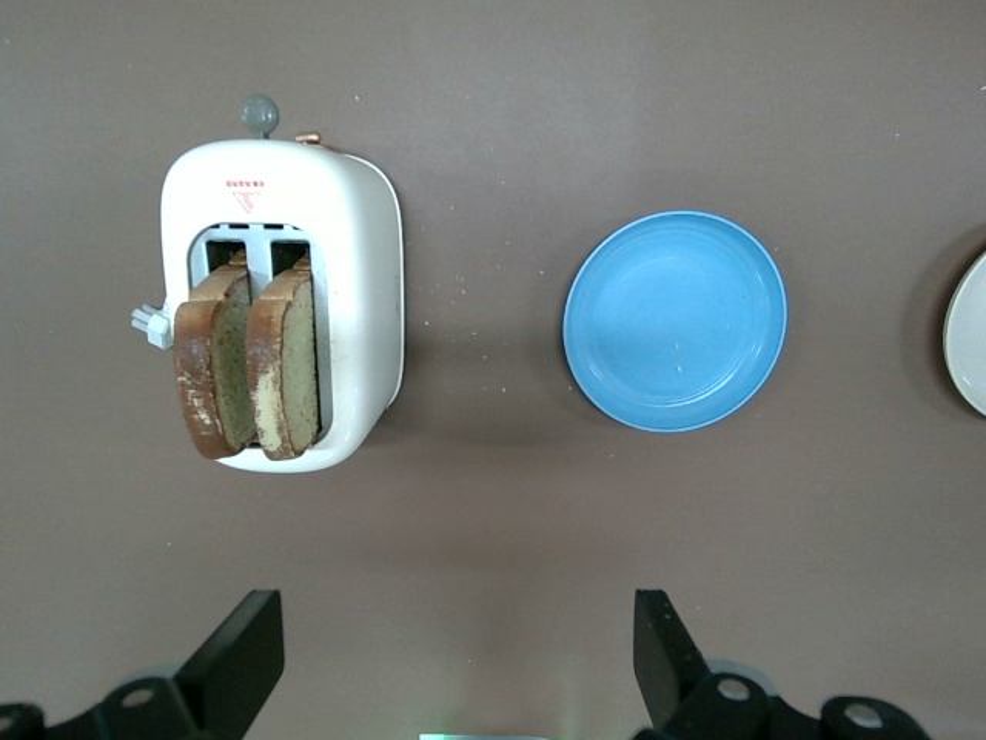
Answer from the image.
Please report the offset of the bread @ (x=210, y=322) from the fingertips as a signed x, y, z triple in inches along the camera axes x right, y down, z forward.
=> (-5.9, -3.6, 6.5)
